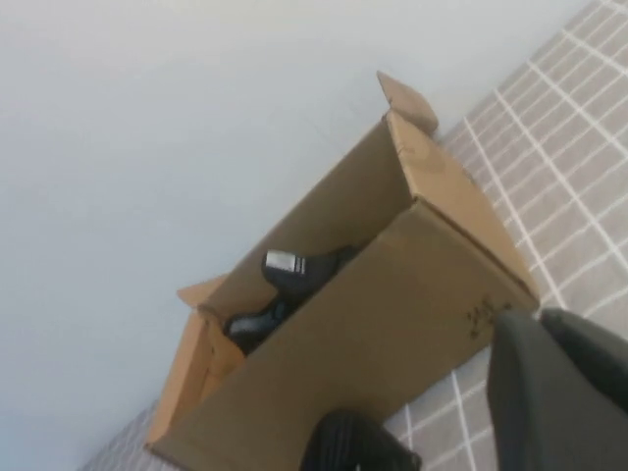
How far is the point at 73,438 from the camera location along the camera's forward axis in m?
1.115

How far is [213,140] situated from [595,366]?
70.3 cm

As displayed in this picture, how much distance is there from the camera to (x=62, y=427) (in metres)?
1.096

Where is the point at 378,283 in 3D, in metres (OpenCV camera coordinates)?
(0.047, 0.026, 0.383)

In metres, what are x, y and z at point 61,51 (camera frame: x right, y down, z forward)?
(-0.283, -0.222, 0.690)

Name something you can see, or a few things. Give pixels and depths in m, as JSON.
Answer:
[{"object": "box", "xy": [373, 324], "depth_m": 0.398}]

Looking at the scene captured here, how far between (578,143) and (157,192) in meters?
0.521

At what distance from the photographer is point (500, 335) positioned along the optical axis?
0.112m

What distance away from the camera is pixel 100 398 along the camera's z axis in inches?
41.27

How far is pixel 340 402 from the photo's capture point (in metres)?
0.432

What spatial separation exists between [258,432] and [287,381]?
0.055m

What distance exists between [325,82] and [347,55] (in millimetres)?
41

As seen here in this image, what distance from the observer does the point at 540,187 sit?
51.0 centimetres

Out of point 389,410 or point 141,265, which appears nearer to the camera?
point 389,410

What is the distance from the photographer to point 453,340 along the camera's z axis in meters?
0.410

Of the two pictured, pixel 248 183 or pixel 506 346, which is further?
pixel 248 183

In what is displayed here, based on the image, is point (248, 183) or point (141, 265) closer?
point (248, 183)

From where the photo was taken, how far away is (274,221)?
0.822m
